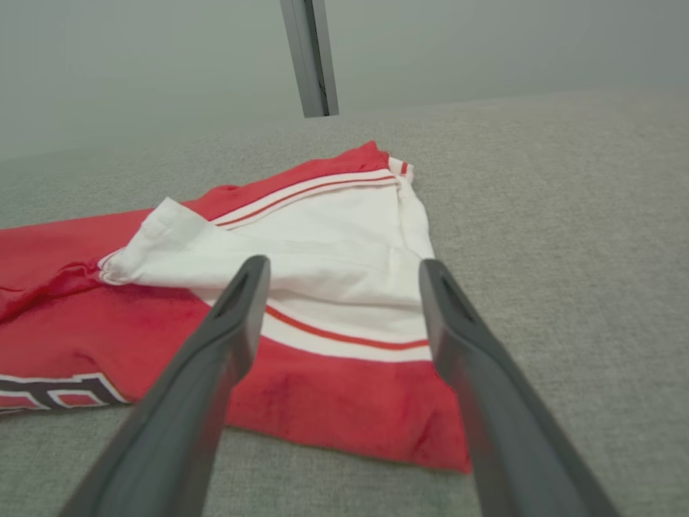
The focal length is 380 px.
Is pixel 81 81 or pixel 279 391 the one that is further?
pixel 81 81

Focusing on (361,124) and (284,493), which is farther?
(361,124)

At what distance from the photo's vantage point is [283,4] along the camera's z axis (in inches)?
22.31

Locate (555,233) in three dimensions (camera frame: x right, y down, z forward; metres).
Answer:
(0.111, -0.013, 0.199)

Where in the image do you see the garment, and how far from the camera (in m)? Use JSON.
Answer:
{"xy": [8, 299], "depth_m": 0.185}

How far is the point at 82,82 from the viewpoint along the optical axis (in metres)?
0.664

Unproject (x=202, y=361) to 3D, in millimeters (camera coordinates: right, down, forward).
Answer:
(-27, 20, 73)

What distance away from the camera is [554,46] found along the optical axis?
56.5cm

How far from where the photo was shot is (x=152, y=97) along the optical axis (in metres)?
0.674

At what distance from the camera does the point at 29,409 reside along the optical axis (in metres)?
0.162

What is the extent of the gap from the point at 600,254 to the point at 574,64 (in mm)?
549

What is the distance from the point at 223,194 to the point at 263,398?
13.9cm

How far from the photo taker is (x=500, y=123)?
311mm

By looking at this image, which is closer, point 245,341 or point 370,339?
point 245,341

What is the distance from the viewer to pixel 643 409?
5.22 inches

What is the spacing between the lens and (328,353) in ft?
0.497

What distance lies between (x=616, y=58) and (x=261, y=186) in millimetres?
635

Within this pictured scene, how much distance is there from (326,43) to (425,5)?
161 millimetres
